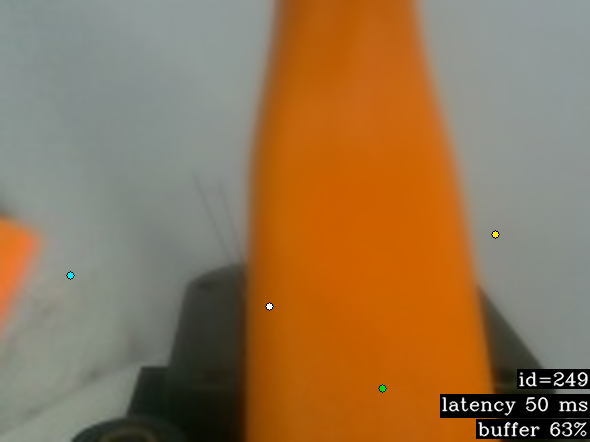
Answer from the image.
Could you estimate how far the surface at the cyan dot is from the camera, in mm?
Roughly 150 mm.
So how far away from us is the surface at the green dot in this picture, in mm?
Roughly 70 mm.
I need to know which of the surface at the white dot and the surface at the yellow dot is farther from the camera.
The surface at the yellow dot.
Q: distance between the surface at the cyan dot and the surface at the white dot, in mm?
Roughly 85 mm.
